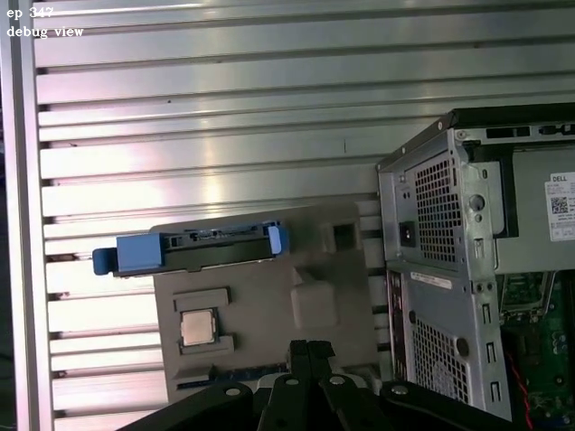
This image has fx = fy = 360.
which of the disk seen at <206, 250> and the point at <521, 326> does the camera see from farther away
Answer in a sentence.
Comparing the point at <521, 326> and the disk seen at <206, 250>, the more distant object is the point at <521, 326>.
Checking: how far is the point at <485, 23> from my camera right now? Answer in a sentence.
In this image, the depth of the point at <485, 23> is roughly 0.398 m.
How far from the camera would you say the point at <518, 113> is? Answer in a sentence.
The point at <518, 113> sits 0.215 m from the camera.
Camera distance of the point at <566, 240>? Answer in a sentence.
The point at <566, 240> has a depth from the camera of 0.223 m.
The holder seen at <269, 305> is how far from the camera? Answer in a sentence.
From where the picture was taken, the holder seen at <269, 305> is about 0.365 m away.
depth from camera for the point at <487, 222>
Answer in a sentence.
From the lens, the point at <487, 222> is about 0.209 m away.
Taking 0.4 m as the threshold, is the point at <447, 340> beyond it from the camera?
no
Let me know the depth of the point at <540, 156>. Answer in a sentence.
From where the picture was taken, the point at <540, 156> is about 0.225 m away.
